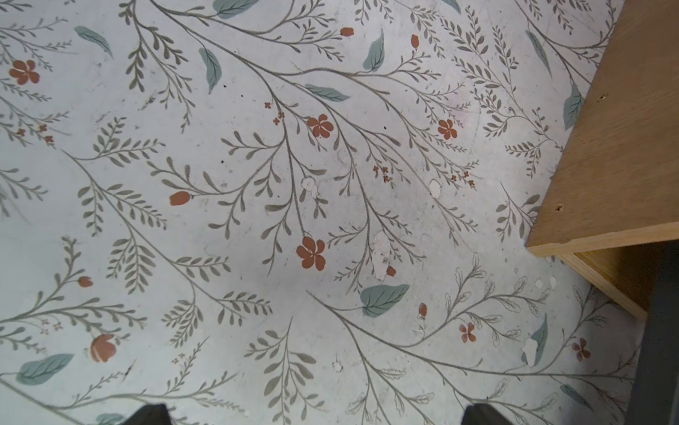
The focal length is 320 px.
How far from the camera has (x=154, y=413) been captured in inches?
3.18

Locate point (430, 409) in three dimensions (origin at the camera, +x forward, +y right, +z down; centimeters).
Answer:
(18.4, 5.3, 10.7)

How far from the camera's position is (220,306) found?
16.8 centimetres

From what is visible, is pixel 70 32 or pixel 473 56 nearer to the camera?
pixel 70 32

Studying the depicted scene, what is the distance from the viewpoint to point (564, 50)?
0.274 meters

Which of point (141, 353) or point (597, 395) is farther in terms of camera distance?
point (597, 395)

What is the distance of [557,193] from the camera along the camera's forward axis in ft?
0.759

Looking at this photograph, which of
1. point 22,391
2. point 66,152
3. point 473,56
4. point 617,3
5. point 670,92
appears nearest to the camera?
point 22,391

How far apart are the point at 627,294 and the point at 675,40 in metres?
0.153

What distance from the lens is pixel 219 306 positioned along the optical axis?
0.168 metres

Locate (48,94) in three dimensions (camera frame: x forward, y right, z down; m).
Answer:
(0.170, -0.155, -0.059)

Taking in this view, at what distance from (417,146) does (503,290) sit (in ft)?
0.343

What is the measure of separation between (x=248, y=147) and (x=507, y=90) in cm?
19.2

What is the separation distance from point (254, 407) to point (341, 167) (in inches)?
5.35

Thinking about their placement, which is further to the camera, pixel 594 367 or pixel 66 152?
pixel 594 367

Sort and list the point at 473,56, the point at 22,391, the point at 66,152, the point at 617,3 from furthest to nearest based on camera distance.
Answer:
the point at 617,3
the point at 473,56
the point at 66,152
the point at 22,391

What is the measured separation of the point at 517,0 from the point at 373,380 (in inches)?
11.29

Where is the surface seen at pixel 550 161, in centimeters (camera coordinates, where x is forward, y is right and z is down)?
(24.7, 15.3, -3.4)

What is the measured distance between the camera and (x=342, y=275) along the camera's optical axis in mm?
189

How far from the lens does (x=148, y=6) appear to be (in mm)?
195

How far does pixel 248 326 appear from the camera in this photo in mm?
170

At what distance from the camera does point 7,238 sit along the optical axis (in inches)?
5.94

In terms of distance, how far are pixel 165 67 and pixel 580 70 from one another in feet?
0.995
